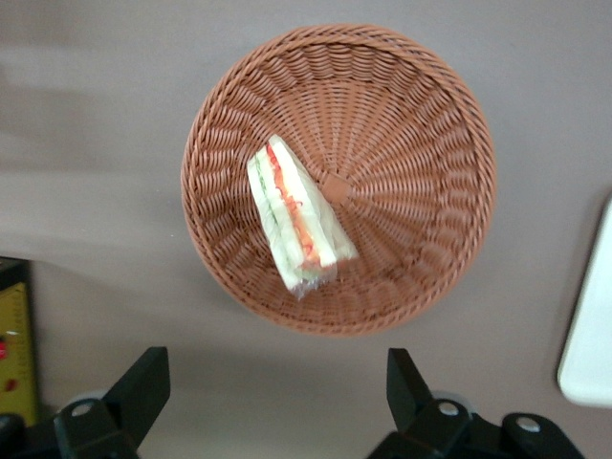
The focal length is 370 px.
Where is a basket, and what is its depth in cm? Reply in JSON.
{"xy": [430, 115], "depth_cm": 35.1}
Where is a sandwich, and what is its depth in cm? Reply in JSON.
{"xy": [297, 225], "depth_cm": 30.6}
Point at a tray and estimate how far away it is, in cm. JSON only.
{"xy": [589, 344], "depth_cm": 43.2}
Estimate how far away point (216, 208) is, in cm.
37.9
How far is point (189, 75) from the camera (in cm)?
37.6
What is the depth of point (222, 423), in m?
0.483
